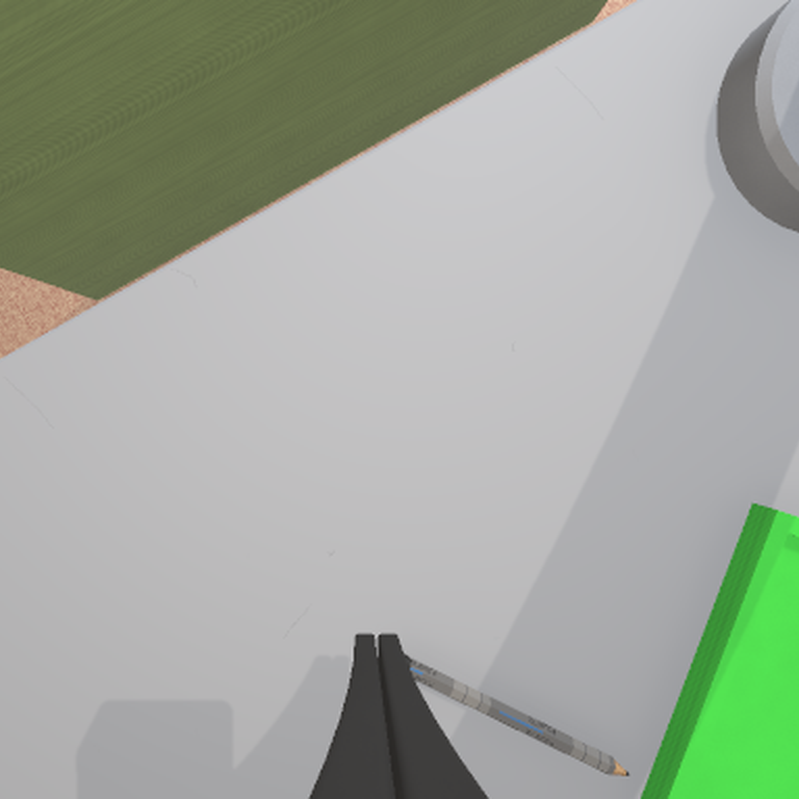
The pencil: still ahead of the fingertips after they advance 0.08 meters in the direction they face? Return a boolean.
False

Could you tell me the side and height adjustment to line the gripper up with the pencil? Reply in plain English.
The move is 0.055 meters to the right and 0.047 meters down.

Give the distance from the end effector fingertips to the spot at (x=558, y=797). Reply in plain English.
It measures 0.120 meters.

